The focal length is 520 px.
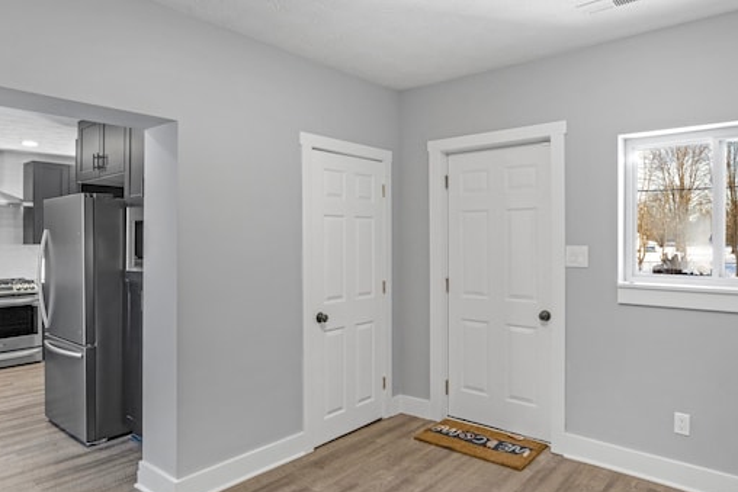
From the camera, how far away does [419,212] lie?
163 inches

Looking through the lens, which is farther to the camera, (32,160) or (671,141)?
(32,160)

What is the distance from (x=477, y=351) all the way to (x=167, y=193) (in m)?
2.44

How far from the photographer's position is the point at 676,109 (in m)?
3.00

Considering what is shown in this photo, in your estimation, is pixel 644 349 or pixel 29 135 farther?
pixel 29 135

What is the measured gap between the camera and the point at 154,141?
2879mm

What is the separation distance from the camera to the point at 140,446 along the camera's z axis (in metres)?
3.55

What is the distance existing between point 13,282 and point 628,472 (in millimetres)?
6429

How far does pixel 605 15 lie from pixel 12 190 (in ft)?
21.6

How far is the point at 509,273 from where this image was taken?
3717 millimetres

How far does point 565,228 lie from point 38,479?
355 cm

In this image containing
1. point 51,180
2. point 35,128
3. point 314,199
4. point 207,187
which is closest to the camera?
point 207,187

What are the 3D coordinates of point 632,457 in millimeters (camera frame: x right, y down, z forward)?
(1563, 1261, 3096)

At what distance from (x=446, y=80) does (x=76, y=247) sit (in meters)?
2.92

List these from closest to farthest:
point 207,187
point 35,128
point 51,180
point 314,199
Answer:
point 207,187
point 314,199
point 35,128
point 51,180

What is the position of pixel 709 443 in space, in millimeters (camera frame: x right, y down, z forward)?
(1864, 1084, 2868)

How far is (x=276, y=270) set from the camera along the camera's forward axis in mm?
3247

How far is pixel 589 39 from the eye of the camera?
3.20m

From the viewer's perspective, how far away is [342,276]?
374 centimetres

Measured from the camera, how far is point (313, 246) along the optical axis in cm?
349

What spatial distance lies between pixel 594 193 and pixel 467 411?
1.84 metres

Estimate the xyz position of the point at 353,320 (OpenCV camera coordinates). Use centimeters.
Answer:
(-11, 55, 383)

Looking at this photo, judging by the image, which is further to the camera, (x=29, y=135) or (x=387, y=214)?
(x=29, y=135)
